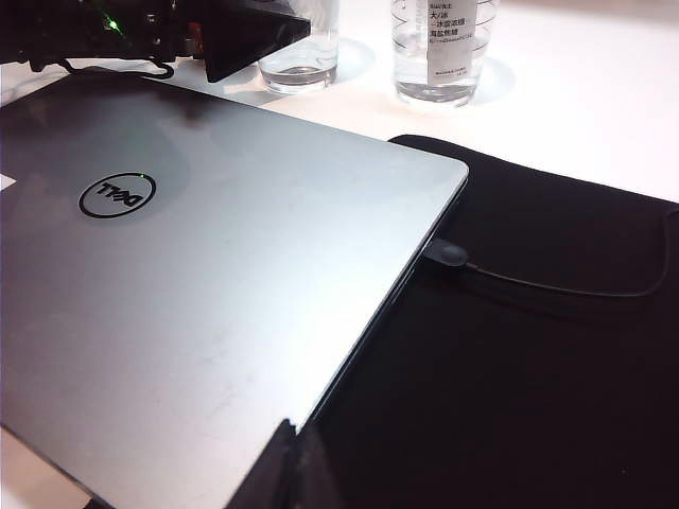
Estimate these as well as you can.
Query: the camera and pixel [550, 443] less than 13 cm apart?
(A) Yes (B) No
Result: (B) No
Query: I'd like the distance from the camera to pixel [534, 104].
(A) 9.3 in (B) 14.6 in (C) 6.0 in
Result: (B) 14.6 in
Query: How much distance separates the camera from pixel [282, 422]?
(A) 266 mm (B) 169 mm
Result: (B) 169 mm
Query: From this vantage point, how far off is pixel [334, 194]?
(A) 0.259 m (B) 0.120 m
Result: (A) 0.259 m
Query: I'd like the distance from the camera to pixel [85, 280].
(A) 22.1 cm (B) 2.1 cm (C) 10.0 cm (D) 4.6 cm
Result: (A) 22.1 cm
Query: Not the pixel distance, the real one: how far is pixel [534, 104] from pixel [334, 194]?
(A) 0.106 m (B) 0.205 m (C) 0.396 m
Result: (B) 0.205 m
